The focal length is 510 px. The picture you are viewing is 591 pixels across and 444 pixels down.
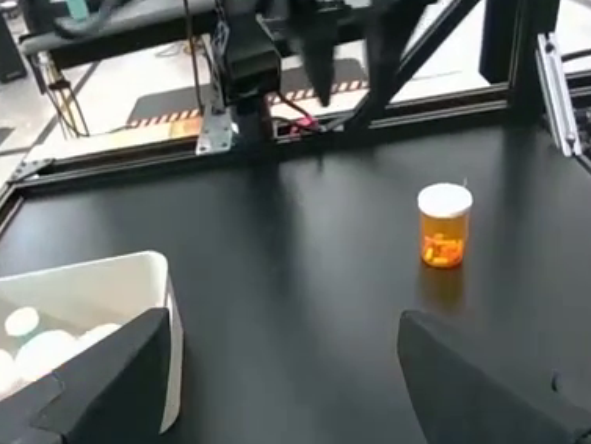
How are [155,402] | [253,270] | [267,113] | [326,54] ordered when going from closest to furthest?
[155,402], [326,54], [253,270], [267,113]

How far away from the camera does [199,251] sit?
566mm

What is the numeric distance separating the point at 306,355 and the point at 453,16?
453 millimetres

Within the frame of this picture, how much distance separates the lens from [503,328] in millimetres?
434

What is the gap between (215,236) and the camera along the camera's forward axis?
1.917 feet

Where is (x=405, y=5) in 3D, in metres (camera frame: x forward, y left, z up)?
(0.317, -0.065, 0.129)

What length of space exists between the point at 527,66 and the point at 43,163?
70.0cm

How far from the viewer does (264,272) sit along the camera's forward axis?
52.6cm

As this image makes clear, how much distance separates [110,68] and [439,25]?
347.7 centimetres

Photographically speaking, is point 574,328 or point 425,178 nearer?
point 574,328

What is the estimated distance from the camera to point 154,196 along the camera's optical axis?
0.675 metres

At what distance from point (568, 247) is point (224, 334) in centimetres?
33.2

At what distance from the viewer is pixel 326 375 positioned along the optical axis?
415 millimetres

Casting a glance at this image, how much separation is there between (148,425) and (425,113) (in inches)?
27.57

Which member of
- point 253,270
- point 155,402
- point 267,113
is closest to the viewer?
point 155,402

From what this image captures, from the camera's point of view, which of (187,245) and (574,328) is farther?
(187,245)

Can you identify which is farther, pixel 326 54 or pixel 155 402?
pixel 326 54

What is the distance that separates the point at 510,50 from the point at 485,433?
71.2cm

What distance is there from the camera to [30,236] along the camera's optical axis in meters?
0.635

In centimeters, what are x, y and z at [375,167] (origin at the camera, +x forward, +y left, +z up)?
(66.1, -9.9, 6.9)

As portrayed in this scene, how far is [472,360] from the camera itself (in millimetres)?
82

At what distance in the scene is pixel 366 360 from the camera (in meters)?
0.423

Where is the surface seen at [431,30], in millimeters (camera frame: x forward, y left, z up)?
(649, -164, 233)
